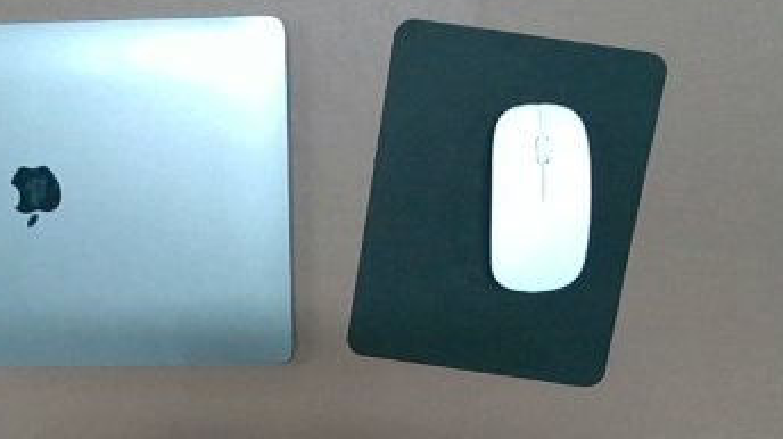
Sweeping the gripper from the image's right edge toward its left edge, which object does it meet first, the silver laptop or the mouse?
the mouse

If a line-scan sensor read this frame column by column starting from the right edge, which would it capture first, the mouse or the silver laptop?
the mouse

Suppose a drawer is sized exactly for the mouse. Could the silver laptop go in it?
no

